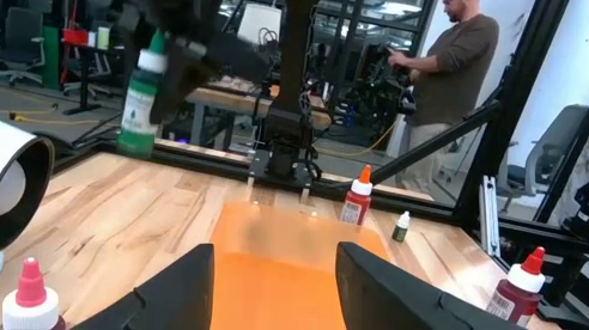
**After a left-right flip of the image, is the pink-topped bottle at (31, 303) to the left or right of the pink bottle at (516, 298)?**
Right.

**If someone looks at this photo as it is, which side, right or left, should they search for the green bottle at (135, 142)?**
Left.

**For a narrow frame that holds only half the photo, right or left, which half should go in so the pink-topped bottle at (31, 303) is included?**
Left.

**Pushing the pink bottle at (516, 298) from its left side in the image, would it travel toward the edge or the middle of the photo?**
The edge.

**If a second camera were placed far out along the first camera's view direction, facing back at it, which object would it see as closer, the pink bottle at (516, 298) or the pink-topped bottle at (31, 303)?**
The pink bottle.

